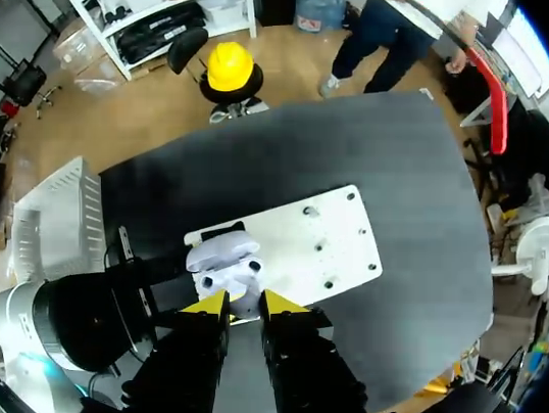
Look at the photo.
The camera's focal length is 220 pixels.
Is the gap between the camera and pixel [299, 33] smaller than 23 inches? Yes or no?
No.
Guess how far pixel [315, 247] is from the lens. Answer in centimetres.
32.7
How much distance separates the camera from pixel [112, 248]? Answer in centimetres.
31.8
